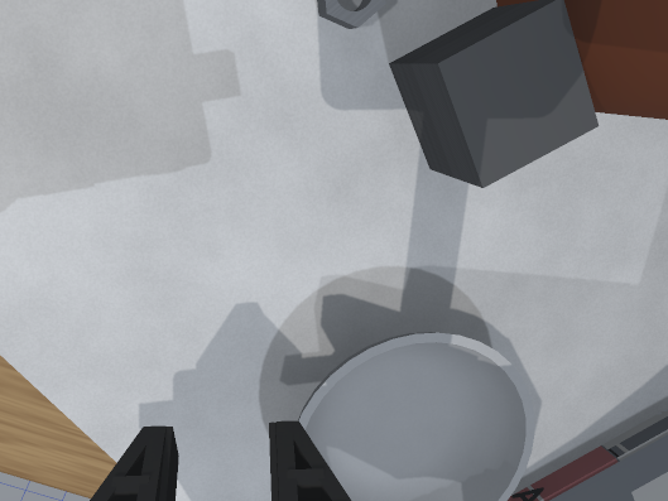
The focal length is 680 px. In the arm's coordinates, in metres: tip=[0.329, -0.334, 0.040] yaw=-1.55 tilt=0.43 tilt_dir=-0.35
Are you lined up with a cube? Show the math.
Cube: at (496, 91)
Where the gripper would land: (193, 313)
Offset right in the picture ≈ 0.075 m
Offset up in the picture ≈ 0.062 m
Picture right, in the arm's axes = (cos(yaw), sin(yaw)) = (cos(-1.55), sin(-1.55)) = (0.021, -1.000)
Picture up, in the arm's axes = (-sin(yaw), cos(yaw)) = (1.000, 0.021)
Move = offset right × picture right + offset up × picture up = 0.075 × (0.021, -1.000) + 0.062 × (1.000, 0.021) = (0.064, -0.074) m
Goal = tip + move = (0.329, -0.334) + (0.064, -0.074) = (0.393, -0.408) m
Distance to move = √(0.064² + (-0.074)²) = 0.098 m
Lined up (within 0.02 m)? 0.098 ≥ 0.02, so no
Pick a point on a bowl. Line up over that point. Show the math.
Bowl: at (423, 437)
Where the gripper would land: (193, 313)
Offset right in the picture ≈ 0.074 m
Offset up in the picture ≈ -0.051 m
Picture right, in the arm's axes = (cos(yaw), sin(yaw)) = (cos(-1.55), sin(-1.55)) = (0.021, -1.000)
Picture up, in the arm's axes = (-sin(yaw), cos(yaw)) = (1.000, 0.021)
Move = offset right × picture right + offset up × picture up = 0.074 × (0.021, -1.000) + (-0.051) × (1.000, 0.021) = (-0.049, -0.075) m
Goal = tip + move = (0.329, -0.334) + (-0.049, -0.075) = (0.280, -0.409) m
Distance to move = √((-0.049)² + (-0.075)²) = 0.090 m
Lined up before moving (within 0.02 m)? 0.090 ≥ 0.02, so no
